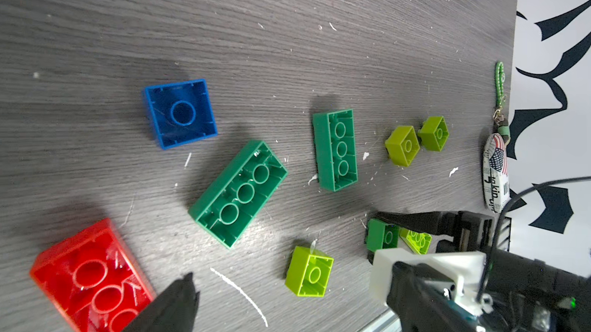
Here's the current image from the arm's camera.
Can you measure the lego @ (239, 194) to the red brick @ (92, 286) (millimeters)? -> 85 millimeters
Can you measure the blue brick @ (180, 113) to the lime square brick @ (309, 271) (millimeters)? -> 153 millimeters
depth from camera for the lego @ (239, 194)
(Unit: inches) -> 6.7 inches
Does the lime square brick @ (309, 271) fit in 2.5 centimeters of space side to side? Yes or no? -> no
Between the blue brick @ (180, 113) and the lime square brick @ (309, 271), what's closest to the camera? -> the blue brick
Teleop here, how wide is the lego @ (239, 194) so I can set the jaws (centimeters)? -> 3.5 centimeters
